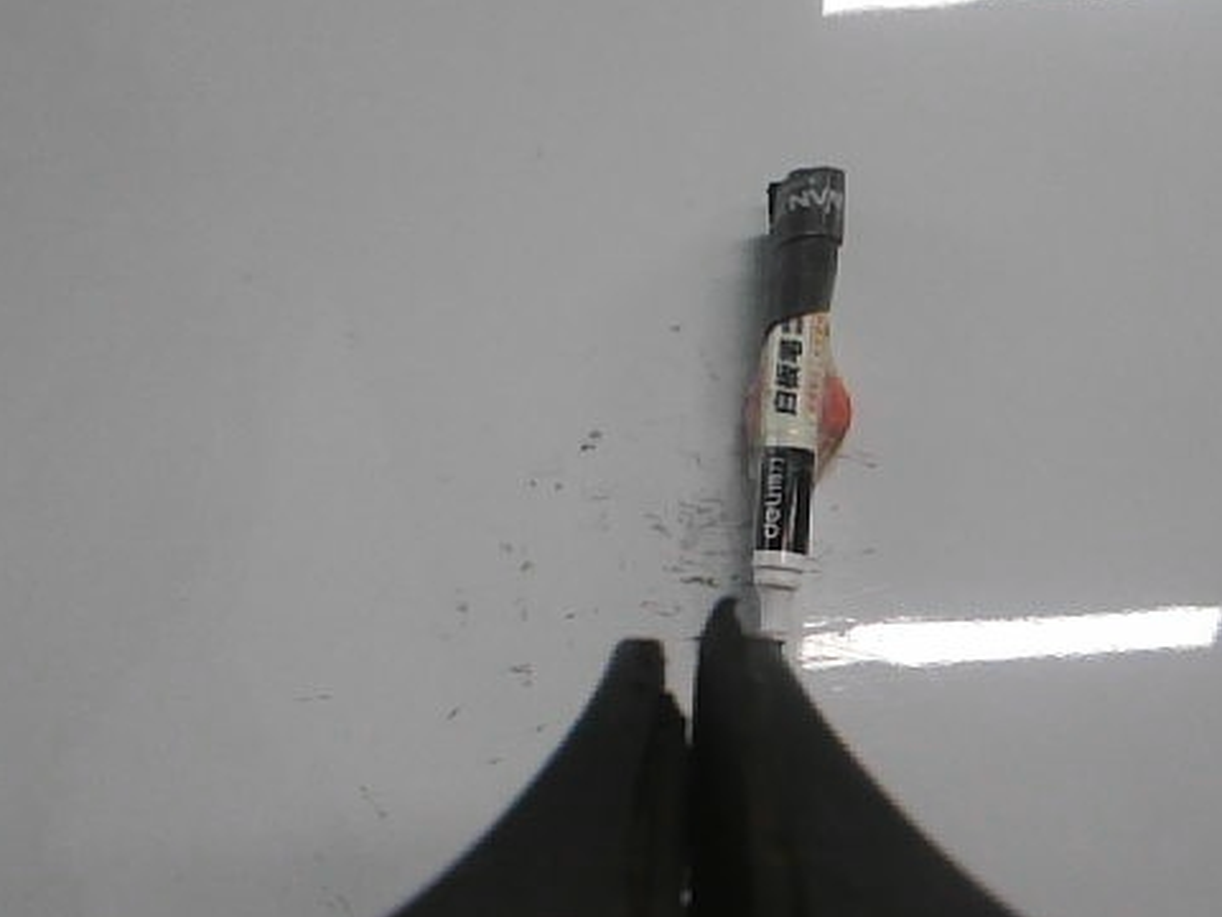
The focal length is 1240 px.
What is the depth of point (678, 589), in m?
0.348
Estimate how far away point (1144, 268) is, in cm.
36.5
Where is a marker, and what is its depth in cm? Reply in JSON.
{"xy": [805, 205], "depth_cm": 34.1}
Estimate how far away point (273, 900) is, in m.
0.332
